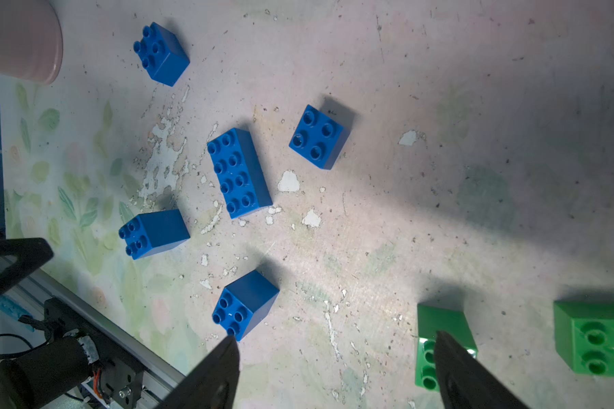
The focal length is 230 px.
Would a camera move just long enough to touch the square blue brick @ (x=155, y=232) be too short to touch the green square brick @ (x=601, y=333)?
no
To crop the green square brick @ (x=601, y=333) out of this picture while leaving the square blue brick @ (x=155, y=232) in, which edge, left or right, should the crop come from?
right
Putting the green square brick @ (x=601, y=333) and the square blue brick @ (x=155, y=232) in a lunchbox without changing their sideways order in the image, on which side does the square blue brick @ (x=155, y=232) end up: left or right?
left
If a waterline drawn on the image rose steadily from its bottom edge, which of the green square brick @ (x=601, y=333) or the square blue brick @ (x=155, y=232) would it reach first?
the green square brick
If you cropped rows off the top of the photo one at a time, which of the green square brick @ (x=601, y=333) or the square blue brick @ (x=155, y=232) would disappear first?
the square blue brick
